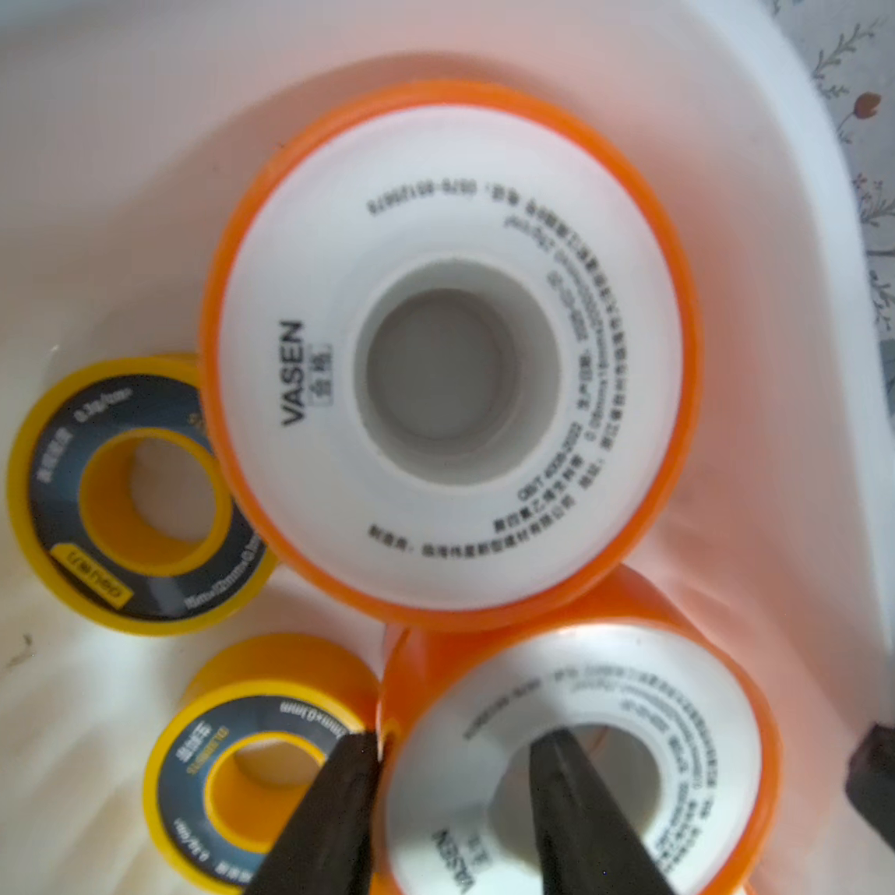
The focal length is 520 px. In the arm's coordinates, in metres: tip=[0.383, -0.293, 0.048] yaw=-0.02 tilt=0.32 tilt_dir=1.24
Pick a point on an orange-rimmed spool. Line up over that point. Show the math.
Orange-rimmed spool: pixel (451, 228)
Spot straight below the gripper: (470, 758)
Error right in the image: about -0.004 m
Error up in the image: about 0.082 m
Image right, in the arm's axes = (cos(yaw), sin(yaw)) = (cos(-0.02), sin(-0.02)) = (1.000, -0.020)
Image up, in the arm's axes = (-sin(yaw), cos(yaw)) = (0.020, 1.000)
Move = error right * image right + error up * image up = -0.004 * (1.000, -0.020) + 0.082 * (0.020, 1.000) = (-0.002, 0.082) m
Target = tip + move = (0.383, -0.293) + (-0.002, 0.082) = (0.381, -0.211) m
Distance to move = sqrt((-0.002)^2 + 0.082^2) = 0.082 m
Lined up before the move (within 0.02 m)? 0.082 >= 0.02, so no
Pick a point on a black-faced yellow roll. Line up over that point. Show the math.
Black-faced yellow roll: pixel (149, 582)
Spot straight below the gripper: (470, 758)
Error right in the image: about -0.065 m
Error up in the image: about 0.025 m
Image right, in the arm's axes = (cos(yaw), sin(yaw)) = (cos(-0.02), sin(-0.02)) = (1.000, -0.020)
Image up, in the arm's axes = (-sin(yaw), cos(yaw)) = (0.020, 1.000)
Move = error right * image right + error up * image up = -0.065 * (1.000, -0.020) + 0.025 * (0.020, 1.000) = (-0.065, 0.026) m
Target = tip + move = (0.383, -0.293) + (-0.065, 0.026) = (0.318, -0.267) m
Distance to move = sqrt((-0.065)^2 + 0.026^2) = 0.070 m
Lined up before the move (within 0.02 m)? 0.070 >= 0.02, so no
